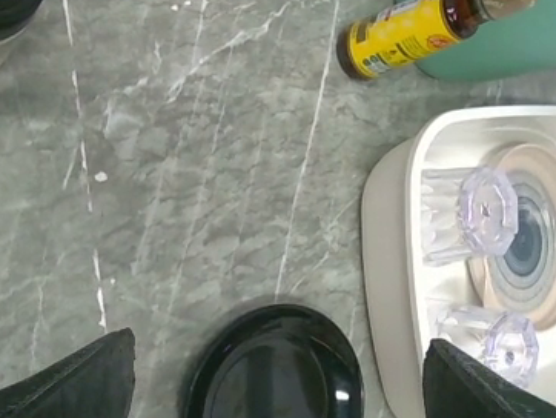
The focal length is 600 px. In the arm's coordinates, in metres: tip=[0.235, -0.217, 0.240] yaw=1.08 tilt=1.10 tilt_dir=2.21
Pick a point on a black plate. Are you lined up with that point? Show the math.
Black plate: pixel (271, 411)
Spot straight below the gripper: (23, 325)
Offset right in the picture ≈ 0.160 m
Offset up in the picture ≈ -0.060 m
Picture right, in the arm's axes = (cos(yaw), sin(yaw)) = (cos(1.08), sin(1.08)) = (0.471, 0.882)
Picture up, in the arm's axes = (-sin(yaw), cos(yaw)) = (-0.882, 0.471)
Move = offset right × picture right + offset up × picture up = 0.160 × (0.471, 0.882) + (-0.060) × (-0.882, 0.471) = (0.128, 0.113) m
Target = tip + move = (0.235, -0.217) + (0.128, 0.113) = (0.363, -0.104) m
Distance to move = √(0.128² + 0.113²) = 0.171 m
Lined up (within 0.02 m)? 0.171 ≥ 0.02, so no
